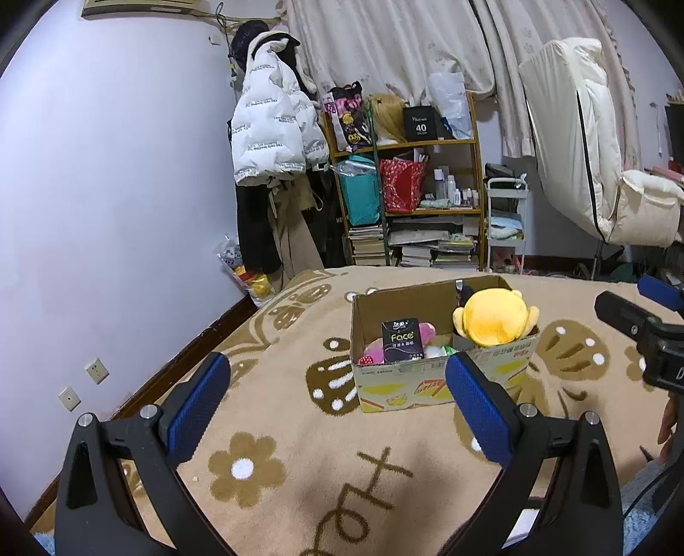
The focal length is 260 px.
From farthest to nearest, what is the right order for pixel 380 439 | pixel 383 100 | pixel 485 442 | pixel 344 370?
pixel 383 100 > pixel 344 370 > pixel 380 439 > pixel 485 442

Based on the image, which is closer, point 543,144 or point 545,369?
point 545,369

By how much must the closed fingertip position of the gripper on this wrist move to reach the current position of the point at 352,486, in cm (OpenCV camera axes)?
(1.6, 20.8, 10.8)

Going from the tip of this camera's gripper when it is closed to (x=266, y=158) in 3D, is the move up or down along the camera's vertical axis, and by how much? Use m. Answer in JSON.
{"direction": "up", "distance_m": 0.485}

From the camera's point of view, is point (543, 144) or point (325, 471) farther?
point (543, 144)

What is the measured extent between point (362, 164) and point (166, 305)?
1.11 meters

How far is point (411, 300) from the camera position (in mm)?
398

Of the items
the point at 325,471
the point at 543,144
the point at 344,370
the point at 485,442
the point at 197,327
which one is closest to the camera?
the point at 485,442

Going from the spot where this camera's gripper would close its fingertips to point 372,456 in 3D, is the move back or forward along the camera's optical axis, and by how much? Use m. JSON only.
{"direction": "forward", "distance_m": 0.141}

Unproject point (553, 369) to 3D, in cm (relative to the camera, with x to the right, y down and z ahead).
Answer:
(34.0, 14.2, 29.5)

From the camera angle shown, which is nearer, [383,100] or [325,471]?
[325,471]

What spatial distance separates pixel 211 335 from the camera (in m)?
1.25

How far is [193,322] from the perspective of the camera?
1.17 metres

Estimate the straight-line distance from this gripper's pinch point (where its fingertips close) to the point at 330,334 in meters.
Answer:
0.37

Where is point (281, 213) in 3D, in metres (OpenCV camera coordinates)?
(-0.273, -0.315, 1.214)

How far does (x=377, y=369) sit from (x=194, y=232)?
1191 millimetres

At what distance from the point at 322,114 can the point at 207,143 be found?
24.43 inches

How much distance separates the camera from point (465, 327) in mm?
303

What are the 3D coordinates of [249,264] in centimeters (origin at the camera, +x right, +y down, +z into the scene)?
(-43.6, -7.0, 124.1)

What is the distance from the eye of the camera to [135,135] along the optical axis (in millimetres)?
775

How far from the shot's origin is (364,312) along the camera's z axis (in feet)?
1.36

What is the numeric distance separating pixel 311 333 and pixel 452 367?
1.371 ft

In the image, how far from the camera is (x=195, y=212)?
1.14 m

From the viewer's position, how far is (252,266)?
1247 mm

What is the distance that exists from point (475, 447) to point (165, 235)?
1293 millimetres

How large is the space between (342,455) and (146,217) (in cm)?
116.9

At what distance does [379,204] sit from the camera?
112.0 centimetres
